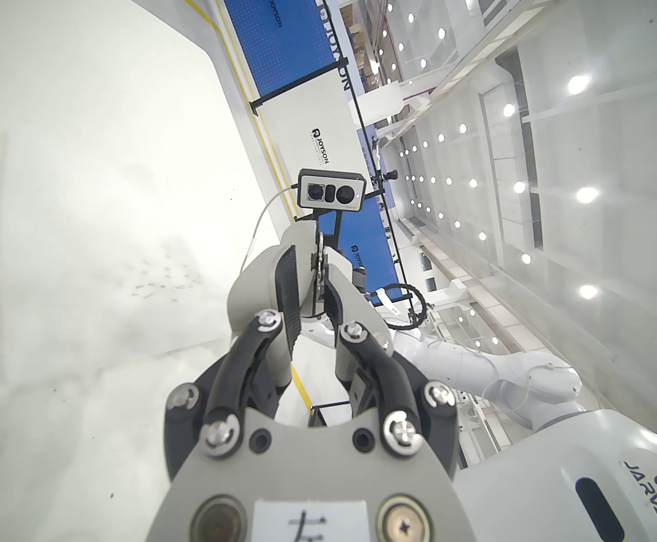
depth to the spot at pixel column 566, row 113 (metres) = 3.40
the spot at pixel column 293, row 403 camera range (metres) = 2.01
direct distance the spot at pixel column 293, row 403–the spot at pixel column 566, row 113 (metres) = 5.53
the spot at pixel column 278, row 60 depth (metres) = 2.54
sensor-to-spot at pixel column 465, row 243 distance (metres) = 6.37
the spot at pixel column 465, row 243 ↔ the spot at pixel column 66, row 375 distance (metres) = 7.44
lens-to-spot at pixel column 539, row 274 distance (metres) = 4.63
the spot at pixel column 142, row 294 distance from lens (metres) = 0.26
